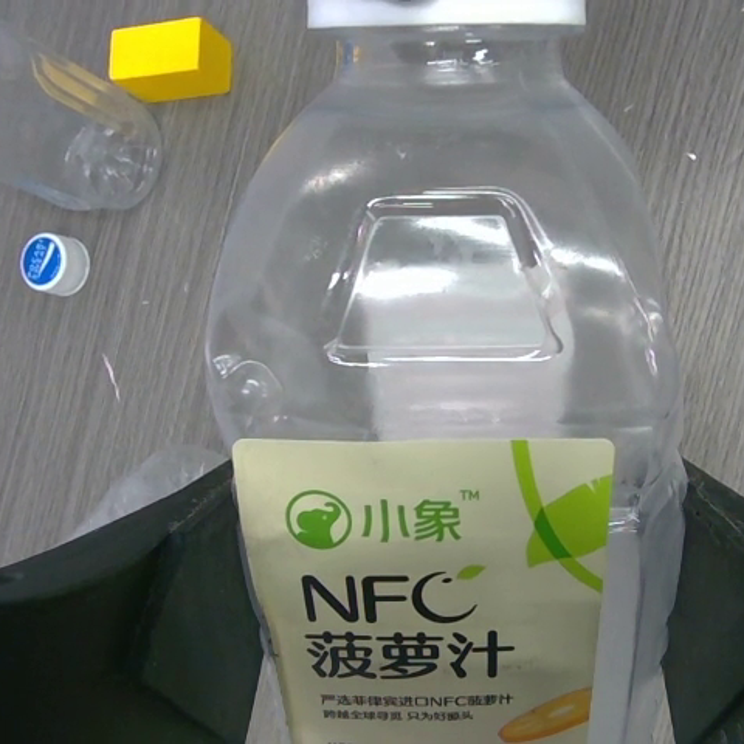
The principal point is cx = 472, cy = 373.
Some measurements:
Q: Determine the vector, in millimeters, from the camera's origin to the white-yellow-orange label, with components along x right, y forward, z up.
A: (-7, 92, -23)
Q: Relative to the camera, what is the 3D location of the wider bottle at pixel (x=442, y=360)? Give three values in millimeters along the axes x right, y forward, z up.
A: (-4, 86, 2)
